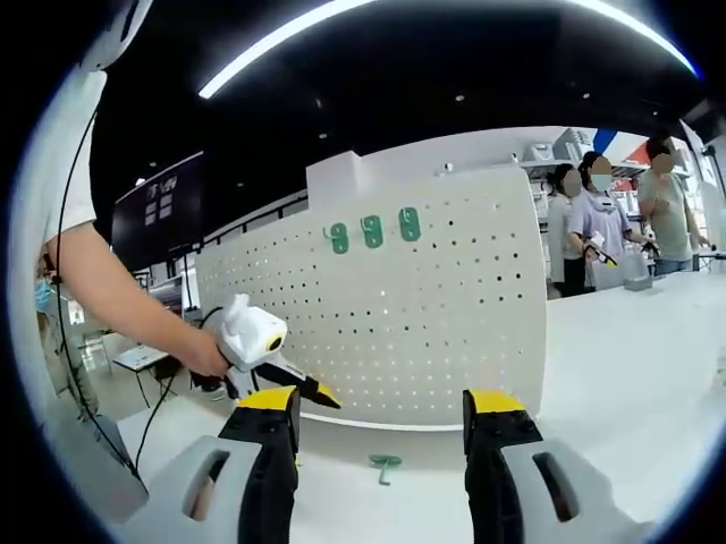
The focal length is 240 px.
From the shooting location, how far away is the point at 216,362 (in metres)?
0.234

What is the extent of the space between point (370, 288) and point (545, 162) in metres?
2.550

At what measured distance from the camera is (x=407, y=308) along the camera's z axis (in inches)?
12.49

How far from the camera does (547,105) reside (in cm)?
171.6

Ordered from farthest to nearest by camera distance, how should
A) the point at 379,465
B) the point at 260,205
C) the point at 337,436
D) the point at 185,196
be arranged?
1. the point at 260,205
2. the point at 185,196
3. the point at 337,436
4. the point at 379,465

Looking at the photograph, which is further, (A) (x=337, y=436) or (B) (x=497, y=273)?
(A) (x=337, y=436)

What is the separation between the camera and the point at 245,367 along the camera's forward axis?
9.19 inches

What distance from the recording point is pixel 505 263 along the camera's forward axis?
26.9 centimetres

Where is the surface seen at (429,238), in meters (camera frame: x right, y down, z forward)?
(0.067, -0.051, 0.299)

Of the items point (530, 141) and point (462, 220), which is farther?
point (530, 141)

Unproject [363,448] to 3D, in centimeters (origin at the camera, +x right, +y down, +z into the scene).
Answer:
(-2.0, 26.0, 30.0)

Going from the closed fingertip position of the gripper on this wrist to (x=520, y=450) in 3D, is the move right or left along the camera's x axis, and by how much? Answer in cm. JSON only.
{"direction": "right", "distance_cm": 3.1}

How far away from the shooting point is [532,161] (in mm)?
1849

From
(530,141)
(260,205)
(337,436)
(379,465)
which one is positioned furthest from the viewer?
(260,205)

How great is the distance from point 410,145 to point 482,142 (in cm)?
92.2

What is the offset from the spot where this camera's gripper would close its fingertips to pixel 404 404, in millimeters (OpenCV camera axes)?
(31, 138, 204)

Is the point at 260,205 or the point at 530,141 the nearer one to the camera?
the point at 530,141

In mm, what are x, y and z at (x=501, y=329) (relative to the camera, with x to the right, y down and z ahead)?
(163, 66, 277)

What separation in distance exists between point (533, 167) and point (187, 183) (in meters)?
2.713

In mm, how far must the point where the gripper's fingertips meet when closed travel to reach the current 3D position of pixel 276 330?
181

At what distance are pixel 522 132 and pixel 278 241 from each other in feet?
10.428

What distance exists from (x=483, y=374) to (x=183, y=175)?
100.0cm

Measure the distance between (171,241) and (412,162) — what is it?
2.744m

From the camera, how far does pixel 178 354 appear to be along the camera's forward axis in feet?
0.727

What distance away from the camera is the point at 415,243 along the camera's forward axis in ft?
1.003

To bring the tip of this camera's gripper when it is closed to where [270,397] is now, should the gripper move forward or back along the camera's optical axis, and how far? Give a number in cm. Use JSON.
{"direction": "back", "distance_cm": 3.7}

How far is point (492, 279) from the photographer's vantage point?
277 mm
